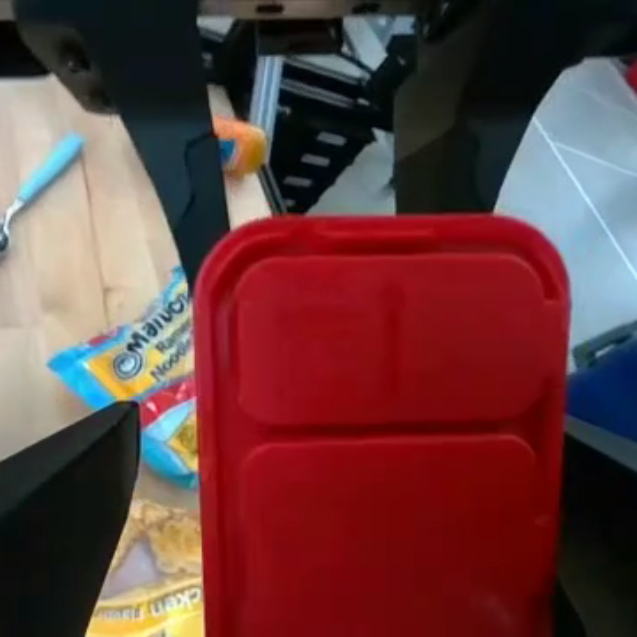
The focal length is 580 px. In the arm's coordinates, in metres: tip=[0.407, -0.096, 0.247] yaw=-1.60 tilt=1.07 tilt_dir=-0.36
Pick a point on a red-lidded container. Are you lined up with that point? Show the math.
Red-lidded container: pixel (381, 324)
Going straight down, the gripper lands at: (330, 423)
Offset right in the picture: about -0.020 m (as if seen from straight overhead; perspective puts the point's pixel right of the landing spot)
Offset up in the picture: about -0.008 m (as if seen from straight overhead; perspective puts the point's pixel above the landing spot)
Picture right, in the arm's axes = (cos(yaw), sin(yaw)) = (cos(-1.60), sin(-1.60)) = (-0.029, -1.000)
Picture up, in the arm's axes = (-sin(yaw), cos(yaw)) = (1.000, -0.029)
Move = offset right * picture right + offset up * picture up = -0.020 * (-0.029, -1.000) + (-0.008) * (1.000, -0.029) = (-0.007, 0.020) m
New position = tip + move = (0.407, -0.096) + (-0.007, 0.020) = (0.400, -0.076) m
Distance to move = sqrt((-0.007)^2 + 0.020^2) = 0.021 m
Lined up (within 0.02 m)? 0.021 >= 0.02, so no
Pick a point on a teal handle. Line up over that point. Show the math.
Teal handle: pixel (69, 147)
Going straight down, the gripper lands at: (330, 423)
Offset right in the picture: about -0.060 m
Offset up in the picture: about 0.334 m
Picture right, in the arm's axes = (cos(yaw), sin(yaw)) = (cos(-1.60), sin(-1.60)) = (-0.029, -1.000)
Picture up, in the arm's axes = (-sin(yaw), cos(yaw)) = (1.000, -0.029)
Move = offset right * picture right + offset up * picture up = -0.060 * (-0.029, -1.000) + 0.334 * (1.000, -0.029) = (0.336, 0.050) m
New position = tip + move = (0.407, -0.096) + (0.336, 0.050) = (0.743, -0.046) m
Distance to move = sqrt(0.336^2 + 0.050^2) = 0.340 m
Lined up already (within 0.02 m)? 0.340 >= 0.02, so no
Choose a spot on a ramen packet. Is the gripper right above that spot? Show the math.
Ramen packet: pixel (149, 607)
Going straight down, the gripper lands at: (330, 423)
Offset right in the picture: about 0.046 m (as if seen from straight overhead; perspective puts the point's pixel left of the landing spot)
Offset up in the picture: about 0.006 m (as if seen from straight overhead; perspective puts the point's pixel below the landing spot)
Picture right, in the arm's axes = (cos(yaw), sin(yaw)) = (cos(-1.60), sin(-1.60)) = (-0.029, -1.000)
Picture up, in the arm's axes = (-sin(yaw), cos(yaw)) = (1.000, -0.029)
Move = offset right * picture right + offset up * picture up = 0.046 * (-0.029, -1.000) + 0.006 * (1.000, -0.029) = (0.005, -0.046) m
New position = tip + move = (0.407, -0.096) + (0.005, -0.046) = (0.412, -0.142) m
Distance to move = sqrt(0.005^2 + (-0.046)^2) = 0.046 m
Lined up (within 0.02 m)? 0.046 >= 0.02, so no
